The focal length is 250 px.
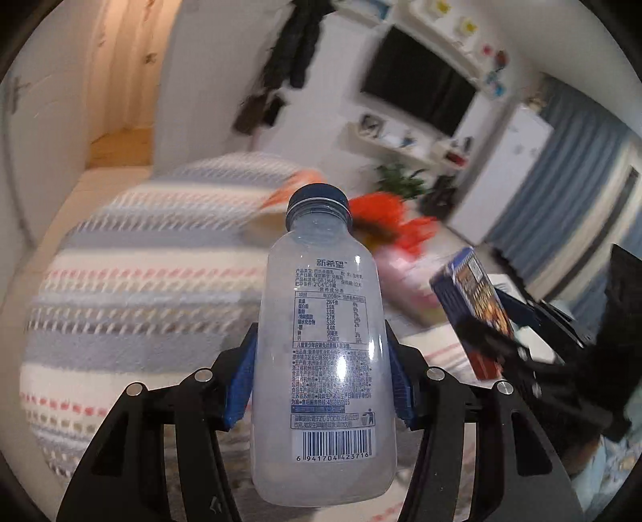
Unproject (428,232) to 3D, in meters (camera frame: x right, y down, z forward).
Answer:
(0.141, -0.044, 0.301)

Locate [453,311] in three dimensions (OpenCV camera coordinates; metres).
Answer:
(0.088, 0.030, 0.146)

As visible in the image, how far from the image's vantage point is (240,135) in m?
1.50

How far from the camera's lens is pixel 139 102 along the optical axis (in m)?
1.88

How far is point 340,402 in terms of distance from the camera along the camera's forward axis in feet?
0.25

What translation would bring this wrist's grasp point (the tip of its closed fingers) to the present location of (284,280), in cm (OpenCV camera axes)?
(-1.6, -2.9, -2.5)

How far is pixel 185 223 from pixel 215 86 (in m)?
1.52

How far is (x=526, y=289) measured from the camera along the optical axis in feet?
6.75

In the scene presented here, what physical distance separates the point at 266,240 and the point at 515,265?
3.01 meters

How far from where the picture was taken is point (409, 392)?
0.07 meters

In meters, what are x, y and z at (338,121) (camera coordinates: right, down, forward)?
(0.133, -1.082, 1.625)

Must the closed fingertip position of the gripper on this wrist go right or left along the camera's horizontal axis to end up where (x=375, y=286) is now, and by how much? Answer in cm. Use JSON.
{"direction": "right", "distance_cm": 2.6}

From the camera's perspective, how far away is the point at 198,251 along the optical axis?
0.24 metres

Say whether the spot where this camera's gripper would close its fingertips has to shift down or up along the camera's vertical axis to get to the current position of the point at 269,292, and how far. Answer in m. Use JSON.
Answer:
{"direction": "up", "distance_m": 0.023}

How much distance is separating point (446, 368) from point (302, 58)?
1.33 m

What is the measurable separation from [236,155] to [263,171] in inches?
3.39

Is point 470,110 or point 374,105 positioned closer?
point 374,105

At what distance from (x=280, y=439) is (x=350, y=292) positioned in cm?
6.5

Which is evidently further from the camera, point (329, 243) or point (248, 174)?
point (248, 174)

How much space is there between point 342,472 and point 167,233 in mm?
270

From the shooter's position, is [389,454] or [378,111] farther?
[378,111]

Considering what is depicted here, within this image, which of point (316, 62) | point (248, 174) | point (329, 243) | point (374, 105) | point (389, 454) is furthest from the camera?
point (374, 105)

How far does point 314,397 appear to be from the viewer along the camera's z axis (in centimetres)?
7.6

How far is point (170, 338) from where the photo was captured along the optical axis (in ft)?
0.55

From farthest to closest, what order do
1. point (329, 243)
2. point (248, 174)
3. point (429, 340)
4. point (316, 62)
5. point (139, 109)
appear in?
1. point (139, 109)
2. point (316, 62)
3. point (248, 174)
4. point (429, 340)
5. point (329, 243)

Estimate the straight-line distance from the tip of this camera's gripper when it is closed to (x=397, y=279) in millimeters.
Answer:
146

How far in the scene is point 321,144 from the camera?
68.29 inches
